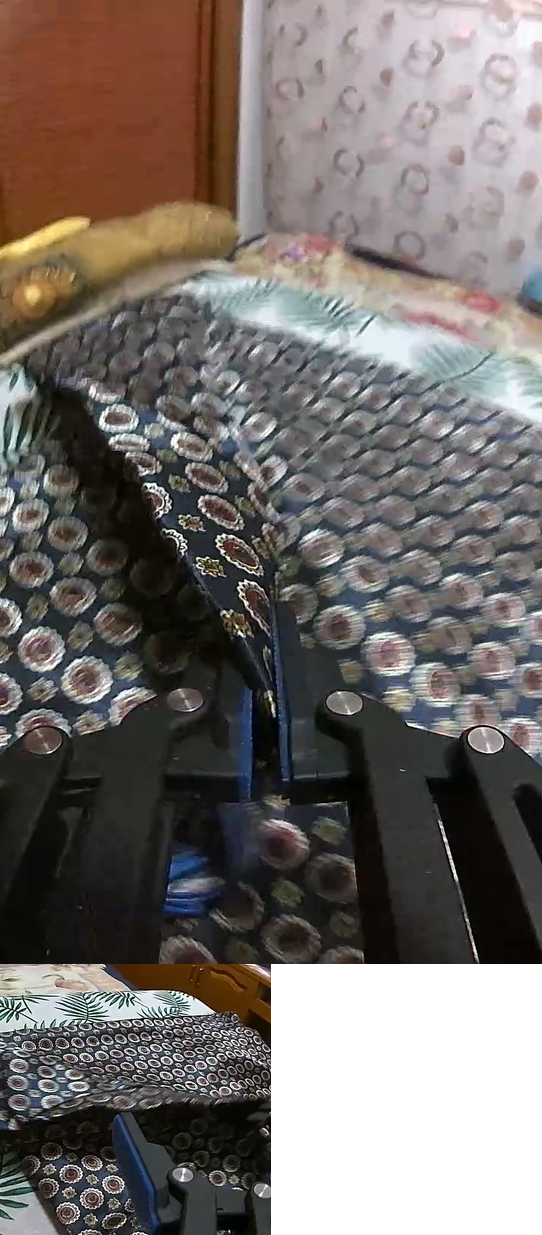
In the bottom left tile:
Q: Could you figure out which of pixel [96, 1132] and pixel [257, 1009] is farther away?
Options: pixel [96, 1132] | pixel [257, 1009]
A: pixel [257, 1009]
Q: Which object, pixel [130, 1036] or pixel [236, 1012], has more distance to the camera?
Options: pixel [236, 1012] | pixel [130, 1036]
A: pixel [236, 1012]
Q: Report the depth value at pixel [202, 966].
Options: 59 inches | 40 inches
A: 59 inches
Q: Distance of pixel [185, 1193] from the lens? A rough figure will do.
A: 3 inches.
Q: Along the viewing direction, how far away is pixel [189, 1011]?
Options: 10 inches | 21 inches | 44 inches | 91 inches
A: 21 inches
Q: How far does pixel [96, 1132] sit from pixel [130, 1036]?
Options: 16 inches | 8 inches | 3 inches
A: 8 inches
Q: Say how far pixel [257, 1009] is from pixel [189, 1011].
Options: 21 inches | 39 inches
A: 39 inches
